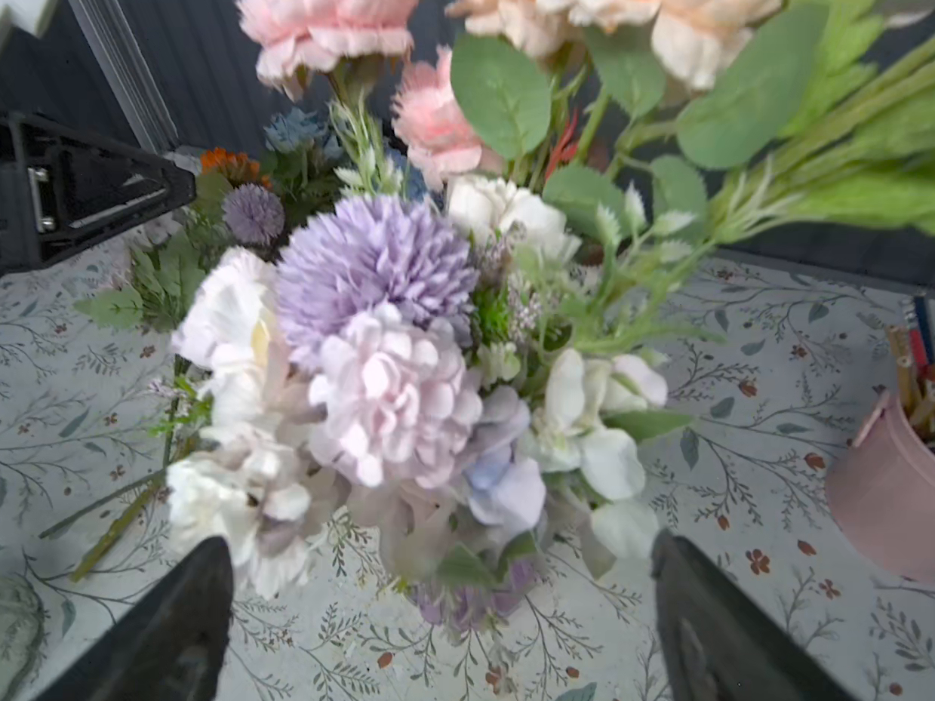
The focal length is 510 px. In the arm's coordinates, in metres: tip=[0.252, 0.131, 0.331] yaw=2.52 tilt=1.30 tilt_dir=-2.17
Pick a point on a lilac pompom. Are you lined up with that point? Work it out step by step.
Lilac pompom: pixel (375, 253)
Going straight down, the gripper lands: below the image
Error right in the image: about -0.018 m
Error up in the image: about 0.075 m
Image right, in the arm's axes = (cos(yaw), sin(yaw)) = (cos(2.52), sin(2.52)) = (-0.813, 0.582)
Image up, in the arm's axes = (-sin(yaw), cos(yaw)) = (-0.582, -0.813)
Move = error right * image right + error up * image up = -0.018 * (-0.813, 0.582) + 0.075 * (-0.582, -0.813) = (-0.029, -0.071) m
New position = tip + move = (0.252, 0.131) + (-0.029, -0.071) = (0.223, 0.060) m
Length of the move = sqrt((-0.029)^2 + (-0.071)^2) = 0.077 m
Lined up (within 0.02 m)? 0.077 >= 0.02, so no
